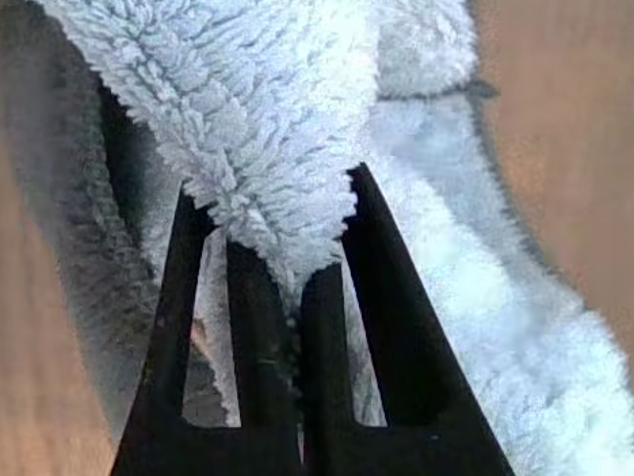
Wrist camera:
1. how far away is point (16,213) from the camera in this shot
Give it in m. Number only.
0.283
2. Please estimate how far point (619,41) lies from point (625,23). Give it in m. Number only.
0.005
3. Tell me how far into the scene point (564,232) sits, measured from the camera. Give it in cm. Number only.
29.2
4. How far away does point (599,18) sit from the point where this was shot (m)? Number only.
0.258
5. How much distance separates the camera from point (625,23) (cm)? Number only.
26.0
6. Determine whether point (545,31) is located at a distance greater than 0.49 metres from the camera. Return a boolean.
false
